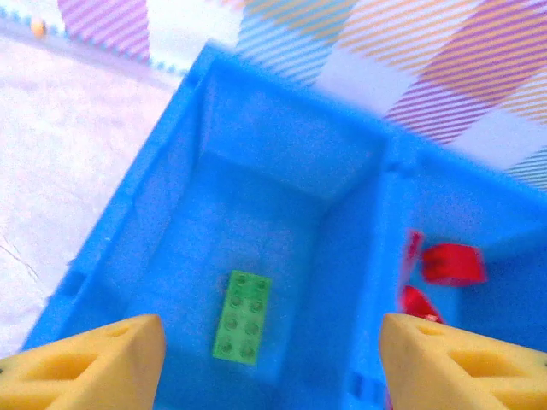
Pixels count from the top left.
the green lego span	6 centimeters
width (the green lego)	3 centimeters
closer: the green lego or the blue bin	The green lego
